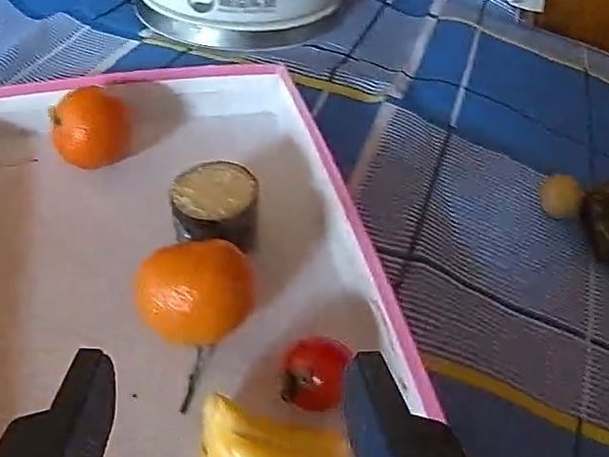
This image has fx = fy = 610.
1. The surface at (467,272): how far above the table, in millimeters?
0 mm.
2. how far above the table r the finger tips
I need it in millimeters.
80 mm.
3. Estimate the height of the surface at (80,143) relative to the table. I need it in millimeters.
25 mm.
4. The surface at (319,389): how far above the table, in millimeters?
22 mm.
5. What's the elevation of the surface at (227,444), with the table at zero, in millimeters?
33 mm.
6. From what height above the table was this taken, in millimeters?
196 mm.
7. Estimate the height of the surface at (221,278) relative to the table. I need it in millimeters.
38 mm.
